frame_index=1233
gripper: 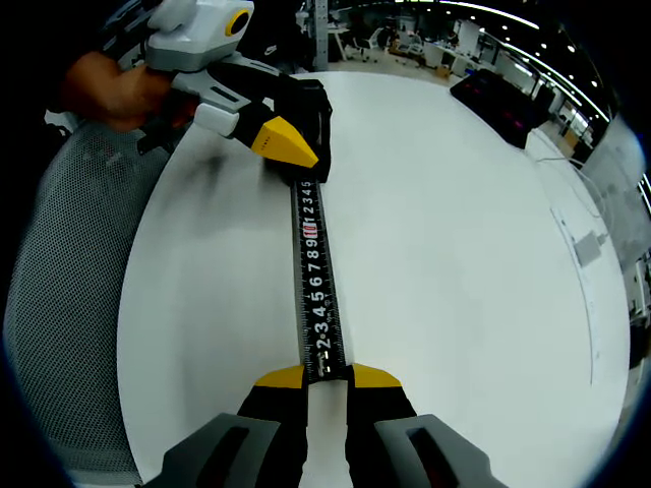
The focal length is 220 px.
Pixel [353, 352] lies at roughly 130 millimeters from the camera.
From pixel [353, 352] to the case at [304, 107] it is 193 millimeters.
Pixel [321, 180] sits 188 millimeters from the camera.
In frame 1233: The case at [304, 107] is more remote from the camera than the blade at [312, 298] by 33 millimeters.
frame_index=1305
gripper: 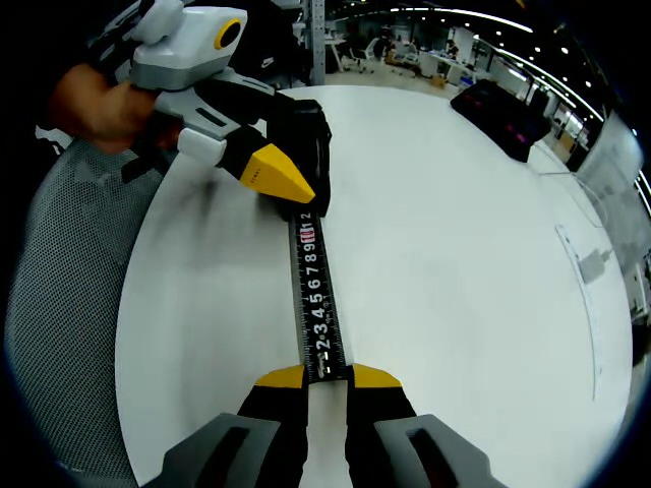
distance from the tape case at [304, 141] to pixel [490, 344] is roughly 217 millimeters
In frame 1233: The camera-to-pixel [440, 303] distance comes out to 142 millimeters.
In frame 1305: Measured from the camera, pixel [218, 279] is 157 millimeters away.
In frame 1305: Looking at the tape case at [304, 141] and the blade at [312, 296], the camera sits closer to the blade.
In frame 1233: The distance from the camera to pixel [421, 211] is 179 millimeters.
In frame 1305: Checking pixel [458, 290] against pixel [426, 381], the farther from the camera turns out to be pixel [458, 290].
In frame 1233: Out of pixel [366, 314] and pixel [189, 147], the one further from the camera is pixel [189, 147].
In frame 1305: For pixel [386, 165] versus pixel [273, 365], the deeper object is pixel [386, 165].
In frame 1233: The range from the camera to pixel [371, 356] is 128 millimeters.
